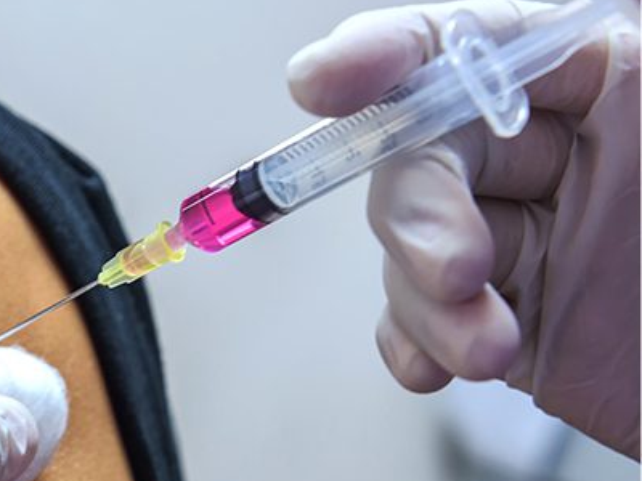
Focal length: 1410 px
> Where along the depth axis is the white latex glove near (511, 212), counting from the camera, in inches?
Depth: 11.0 in.
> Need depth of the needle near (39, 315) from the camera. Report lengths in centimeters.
About 27.6 cm from the camera.
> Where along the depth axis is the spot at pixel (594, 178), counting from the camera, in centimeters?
26.4 cm.
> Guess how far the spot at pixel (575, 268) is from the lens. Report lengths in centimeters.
Roughly 26.8 cm.
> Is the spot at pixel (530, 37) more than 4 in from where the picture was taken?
yep
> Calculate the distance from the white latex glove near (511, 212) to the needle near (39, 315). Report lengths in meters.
Roughly 0.095 m in a straight line.
